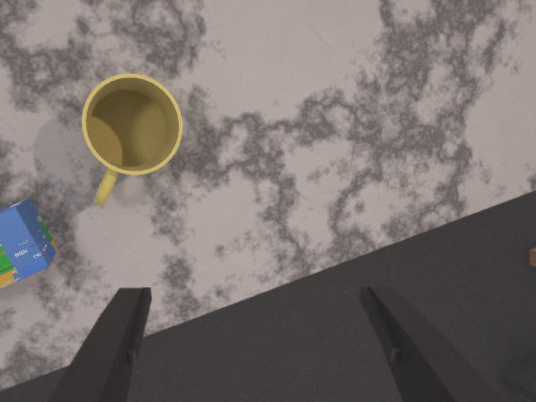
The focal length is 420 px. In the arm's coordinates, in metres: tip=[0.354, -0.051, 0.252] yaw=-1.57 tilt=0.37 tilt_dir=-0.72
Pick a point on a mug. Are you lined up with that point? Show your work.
Mug: at (130, 127)
Going straight down, the gripper lands at: (147, 184)
Error right in the picture ~ -0.016 m
Error up in the picture ~ 0.057 m
Picture right, in the arm's axes = (cos(yaw), sin(yaw)) = (cos(-1.57), sin(-1.57)) = (0.001, -1.000)
Picture up, in the arm's axes = (-sin(yaw), cos(yaw)) = (1.000, 0.001)
Move = error right * picture right + error up * picture up = -0.016 * (0.001, -1.000) + 0.057 * (1.000, 0.001) = (0.057, 0.016) m
New position = tip + move = (0.354, -0.051) + (0.057, 0.016) = (0.411, -0.035) m
Length of the move = sqrt(0.057**2 + 0.016**2) = 0.059 m
Lined up (within 0.02 m)? 0.059 >= 0.02, so no
